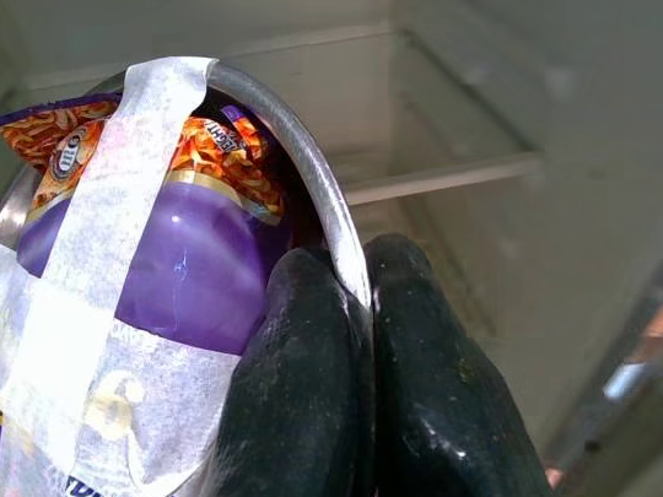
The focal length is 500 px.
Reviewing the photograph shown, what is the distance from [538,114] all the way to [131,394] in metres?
0.28

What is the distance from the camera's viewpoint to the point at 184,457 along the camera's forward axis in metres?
0.11

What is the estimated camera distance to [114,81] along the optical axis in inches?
5.14

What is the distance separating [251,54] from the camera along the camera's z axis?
0.44m

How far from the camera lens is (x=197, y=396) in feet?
0.35

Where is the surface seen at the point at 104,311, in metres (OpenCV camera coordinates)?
(-0.050, 0.014, 0.107)

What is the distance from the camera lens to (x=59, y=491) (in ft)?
0.36

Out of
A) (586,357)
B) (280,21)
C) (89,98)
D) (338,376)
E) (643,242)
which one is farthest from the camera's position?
(280,21)

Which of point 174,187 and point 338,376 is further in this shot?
point 174,187

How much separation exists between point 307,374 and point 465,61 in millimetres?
357

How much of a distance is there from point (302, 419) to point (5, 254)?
0.13 m

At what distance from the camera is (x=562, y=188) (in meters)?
0.29

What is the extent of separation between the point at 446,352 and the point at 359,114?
466mm

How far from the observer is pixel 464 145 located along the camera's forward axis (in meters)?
0.40

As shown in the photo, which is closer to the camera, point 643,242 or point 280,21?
point 643,242

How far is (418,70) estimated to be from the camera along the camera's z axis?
0.45 m

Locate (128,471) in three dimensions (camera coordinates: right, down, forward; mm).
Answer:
(-44, 48, 105)

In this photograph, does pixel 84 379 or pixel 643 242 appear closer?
pixel 84 379

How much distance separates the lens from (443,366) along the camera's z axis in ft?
0.21

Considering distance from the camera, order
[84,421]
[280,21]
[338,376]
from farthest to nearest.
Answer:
[280,21]
[84,421]
[338,376]

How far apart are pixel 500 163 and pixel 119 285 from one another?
9.53 inches

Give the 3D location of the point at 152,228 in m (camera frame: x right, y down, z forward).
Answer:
(-0.040, -0.004, 0.107)

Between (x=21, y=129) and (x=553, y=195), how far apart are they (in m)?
0.28
